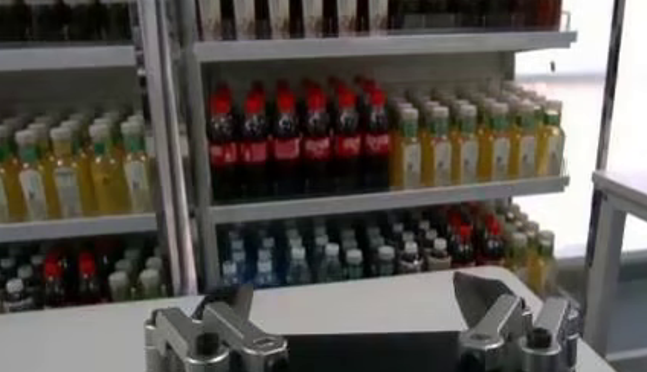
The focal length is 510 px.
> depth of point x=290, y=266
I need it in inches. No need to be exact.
47
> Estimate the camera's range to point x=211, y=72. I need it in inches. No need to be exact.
52
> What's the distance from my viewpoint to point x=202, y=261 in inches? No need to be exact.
46
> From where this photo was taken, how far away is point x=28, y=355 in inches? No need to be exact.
21
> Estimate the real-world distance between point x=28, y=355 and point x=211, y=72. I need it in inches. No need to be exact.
36
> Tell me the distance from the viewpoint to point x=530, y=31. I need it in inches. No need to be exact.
46
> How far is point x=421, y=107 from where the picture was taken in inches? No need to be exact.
48
